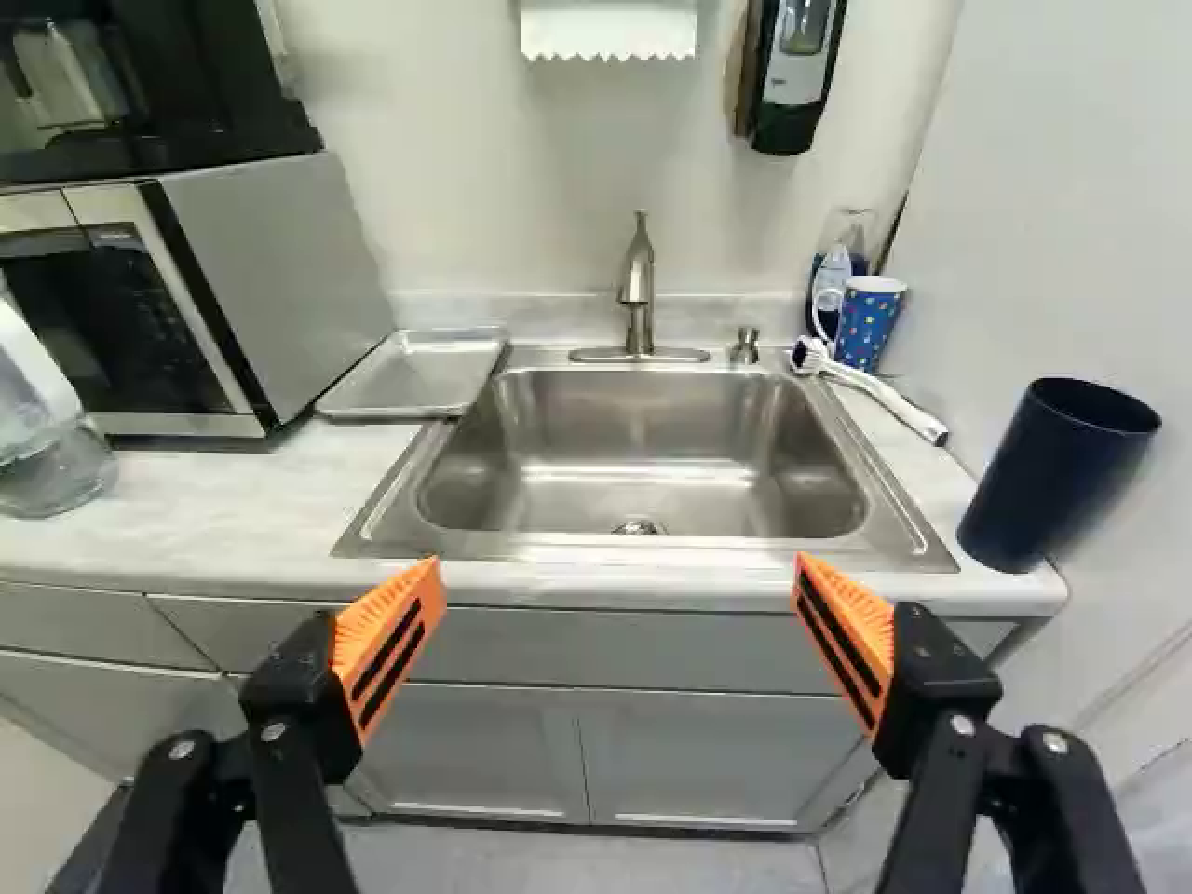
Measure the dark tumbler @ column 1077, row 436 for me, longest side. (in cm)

17.8

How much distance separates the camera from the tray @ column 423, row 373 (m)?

0.771

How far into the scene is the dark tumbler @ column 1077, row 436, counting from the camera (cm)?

32.8

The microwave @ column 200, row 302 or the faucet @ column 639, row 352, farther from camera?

faucet

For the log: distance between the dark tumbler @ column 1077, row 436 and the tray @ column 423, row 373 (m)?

0.821

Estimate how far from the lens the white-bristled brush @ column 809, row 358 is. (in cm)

73.0

